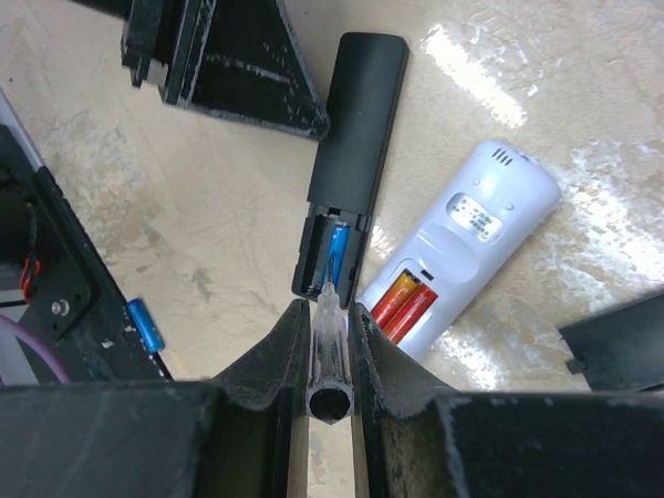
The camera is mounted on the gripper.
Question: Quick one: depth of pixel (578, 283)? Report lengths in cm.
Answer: 20.0

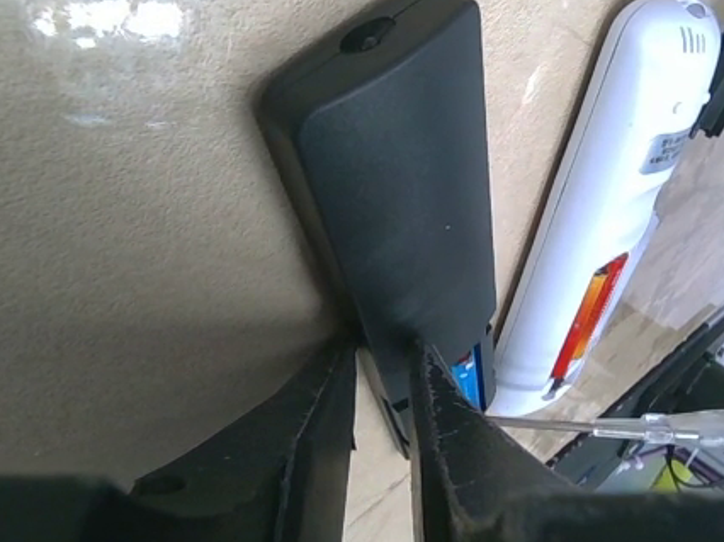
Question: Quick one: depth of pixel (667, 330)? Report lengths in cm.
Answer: 44.3

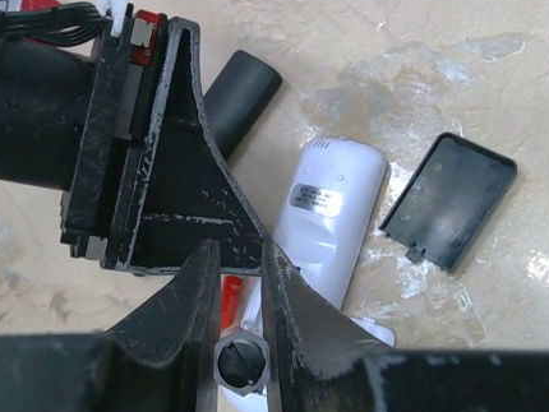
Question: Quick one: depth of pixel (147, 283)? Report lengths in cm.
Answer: 30.5

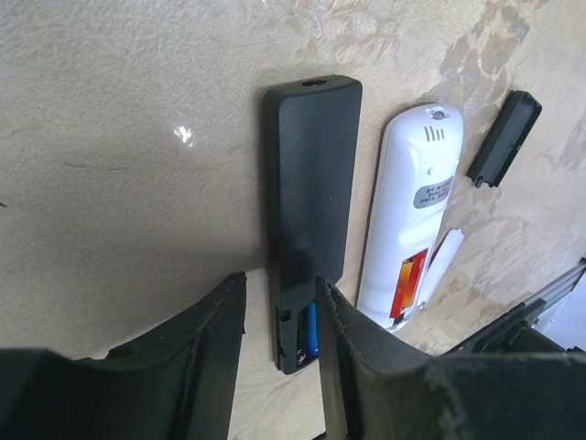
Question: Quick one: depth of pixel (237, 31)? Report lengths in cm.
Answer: 10.1

